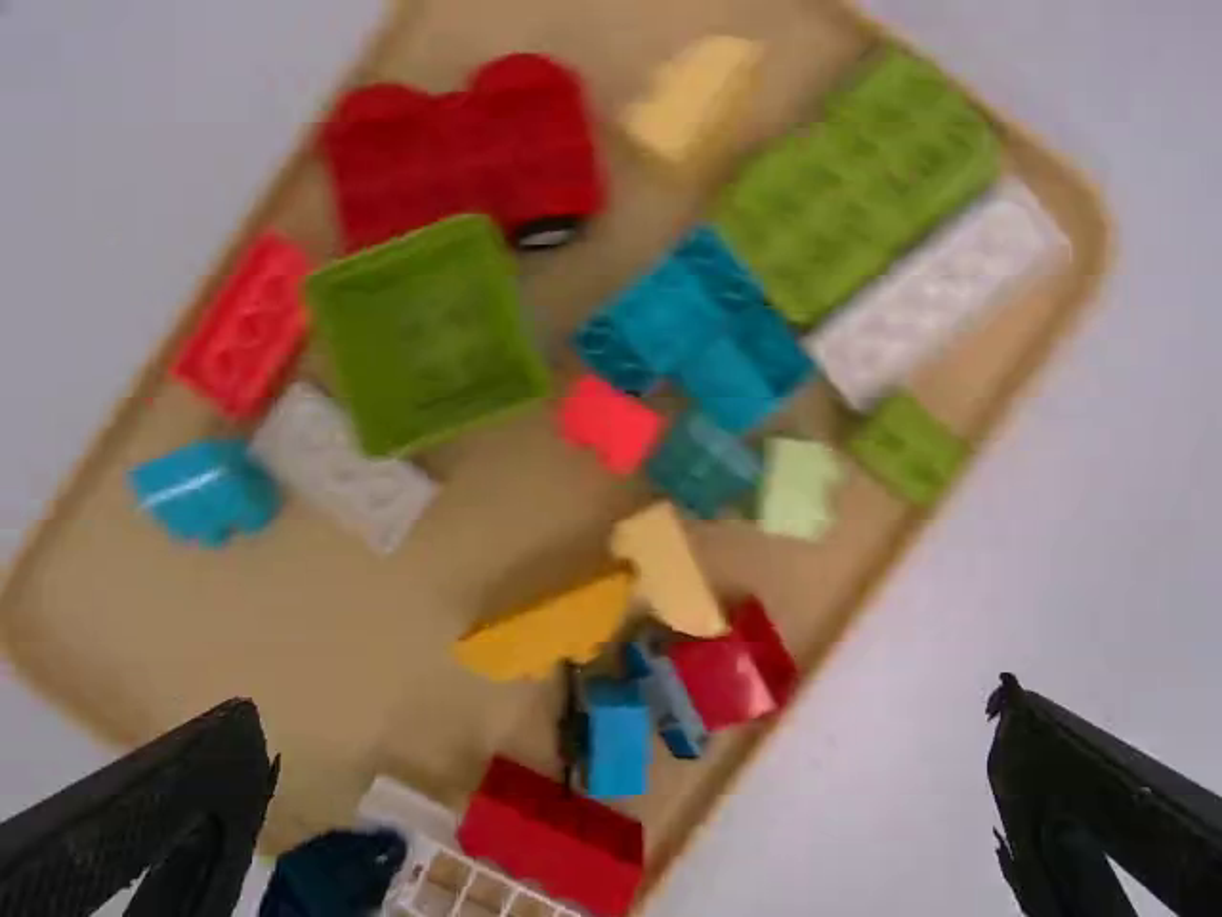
### will need to grip the green bin located at [424, 335], how wide is it
(Unit: cm) Answer in a sentence.
To fit around the green bin located at [424, 335], the fingers should spread 6.5 cm.

### Depth reading at the white block located at [940, 287] in cm? Answer in a sentence.
As far as I can tell, the white block located at [940, 287] is 25.9 cm from the camera.

### How broad is the pale yellow sloped block located at [667, 570] in cm? Answer in a sentence.
From the image, the width of the pale yellow sloped block located at [667, 570] is estimated at 2.4 cm.

### open gripper how much for the yellow-orange sloped block located at [548, 629] in cm? Answer in a sentence.
Edge to edge, the yellow-orange sloped block located at [548, 629] spans 2.2 cm.

